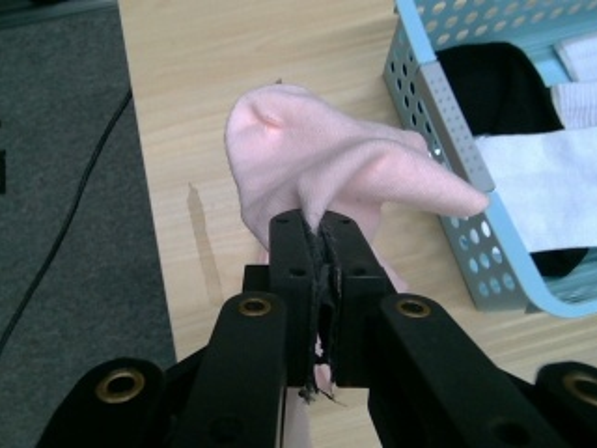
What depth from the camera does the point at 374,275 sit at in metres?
0.084

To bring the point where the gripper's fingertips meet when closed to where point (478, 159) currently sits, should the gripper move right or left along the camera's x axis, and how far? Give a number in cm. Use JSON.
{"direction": "right", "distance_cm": 8.7}

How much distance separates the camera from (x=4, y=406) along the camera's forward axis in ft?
2.623

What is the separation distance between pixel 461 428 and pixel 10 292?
3.496 ft

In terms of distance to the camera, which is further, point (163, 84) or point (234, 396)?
point (163, 84)

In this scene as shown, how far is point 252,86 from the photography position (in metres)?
0.316

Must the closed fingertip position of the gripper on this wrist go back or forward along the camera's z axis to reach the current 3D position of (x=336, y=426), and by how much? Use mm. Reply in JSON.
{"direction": "forward", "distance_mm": 133}

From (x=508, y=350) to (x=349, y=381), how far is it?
0.223 meters

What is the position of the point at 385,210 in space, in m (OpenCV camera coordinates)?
(0.060, -0.010, 0.289)

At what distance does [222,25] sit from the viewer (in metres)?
0.333

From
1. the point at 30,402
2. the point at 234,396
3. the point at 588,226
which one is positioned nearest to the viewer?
the point at 234,396

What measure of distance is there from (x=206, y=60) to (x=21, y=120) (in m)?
0.946

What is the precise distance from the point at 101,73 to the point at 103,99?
0.270 ft

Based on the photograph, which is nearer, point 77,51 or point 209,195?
point 209,195

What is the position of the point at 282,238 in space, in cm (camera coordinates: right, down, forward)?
(-0.4, 0.3, 10.1)

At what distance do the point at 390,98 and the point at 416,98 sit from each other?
52 millimetres

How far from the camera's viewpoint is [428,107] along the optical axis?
232mm

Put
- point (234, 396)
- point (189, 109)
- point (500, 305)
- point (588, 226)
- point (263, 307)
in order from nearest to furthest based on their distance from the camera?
1. point (234, 396)
2. point (263, 307)
3. point (500, 305)
4. point (588, 226)
5. point (189, 109)

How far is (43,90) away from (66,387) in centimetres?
75.3

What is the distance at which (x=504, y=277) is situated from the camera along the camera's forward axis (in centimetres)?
22.5

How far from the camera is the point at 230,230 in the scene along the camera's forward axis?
0.281 meters

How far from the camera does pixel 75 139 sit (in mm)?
990

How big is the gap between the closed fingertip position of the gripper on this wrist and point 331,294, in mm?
27

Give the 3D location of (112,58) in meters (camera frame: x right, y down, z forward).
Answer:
(-0.503, -0.447, 1.063)

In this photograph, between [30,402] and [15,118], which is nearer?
[30,402]

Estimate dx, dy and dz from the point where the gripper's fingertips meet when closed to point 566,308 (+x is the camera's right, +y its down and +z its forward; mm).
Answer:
(117, 31, 74)

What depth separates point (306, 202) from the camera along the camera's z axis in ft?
0.409
